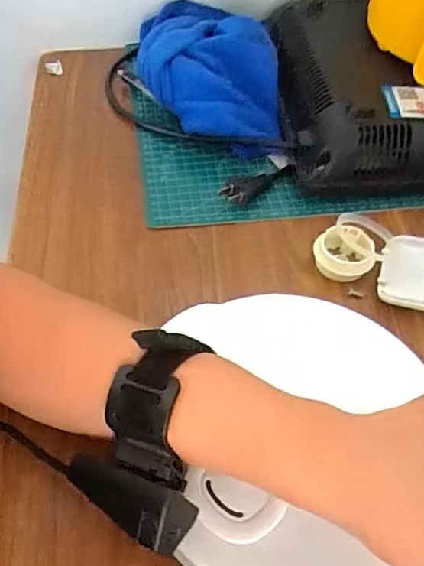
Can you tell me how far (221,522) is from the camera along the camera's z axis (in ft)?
0.971

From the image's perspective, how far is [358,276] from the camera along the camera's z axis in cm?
43.9

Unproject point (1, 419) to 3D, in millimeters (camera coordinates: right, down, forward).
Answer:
(-136, 88, 330)

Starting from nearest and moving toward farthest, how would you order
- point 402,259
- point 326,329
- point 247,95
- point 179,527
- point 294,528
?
point 179,527 < point 294,528 < point 326,329 < point 402,259 < point 247,95

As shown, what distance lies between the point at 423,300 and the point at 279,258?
11.3 cm

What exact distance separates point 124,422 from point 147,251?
0.204 metres

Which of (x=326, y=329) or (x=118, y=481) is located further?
(x=326, y=329)

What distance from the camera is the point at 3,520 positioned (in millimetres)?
311

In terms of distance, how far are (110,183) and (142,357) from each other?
26.4 centimetres

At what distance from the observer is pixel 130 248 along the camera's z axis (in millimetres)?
442

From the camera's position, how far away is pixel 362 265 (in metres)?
0.434

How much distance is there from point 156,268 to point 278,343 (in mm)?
117

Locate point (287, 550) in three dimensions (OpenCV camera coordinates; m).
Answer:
(0.041, 0.147, 0.293)

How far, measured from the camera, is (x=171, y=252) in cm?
44.5

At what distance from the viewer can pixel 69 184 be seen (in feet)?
1.589

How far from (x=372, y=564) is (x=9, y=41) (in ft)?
1.864

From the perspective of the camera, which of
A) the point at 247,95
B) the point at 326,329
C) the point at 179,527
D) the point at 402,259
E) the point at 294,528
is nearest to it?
the point at 179,527

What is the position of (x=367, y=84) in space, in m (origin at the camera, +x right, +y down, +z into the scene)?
(0.151, -0.194, 0.555)

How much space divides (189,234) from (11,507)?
25.2 centimetres

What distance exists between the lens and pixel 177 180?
499mm

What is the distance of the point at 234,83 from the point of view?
0.512 metres

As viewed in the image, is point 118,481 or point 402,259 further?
point 402,259

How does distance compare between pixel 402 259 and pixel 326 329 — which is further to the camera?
pixel 402 259
